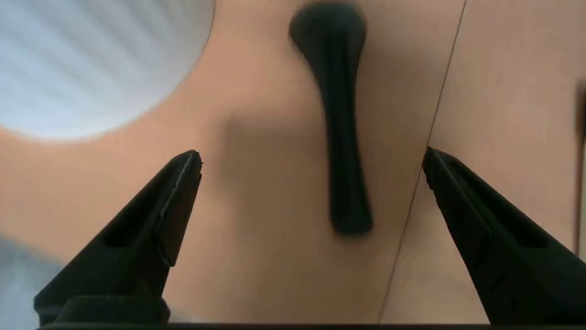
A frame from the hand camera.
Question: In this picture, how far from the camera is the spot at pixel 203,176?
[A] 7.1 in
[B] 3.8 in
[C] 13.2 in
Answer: A

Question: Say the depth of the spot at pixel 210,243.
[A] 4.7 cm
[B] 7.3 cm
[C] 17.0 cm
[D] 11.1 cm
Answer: C

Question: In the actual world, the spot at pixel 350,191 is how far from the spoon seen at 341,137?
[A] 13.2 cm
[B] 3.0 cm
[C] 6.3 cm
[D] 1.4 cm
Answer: B

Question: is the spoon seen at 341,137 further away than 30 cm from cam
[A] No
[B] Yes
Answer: A

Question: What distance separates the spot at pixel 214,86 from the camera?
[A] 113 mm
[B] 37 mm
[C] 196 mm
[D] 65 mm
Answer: C

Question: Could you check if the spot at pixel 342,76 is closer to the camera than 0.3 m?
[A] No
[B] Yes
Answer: B

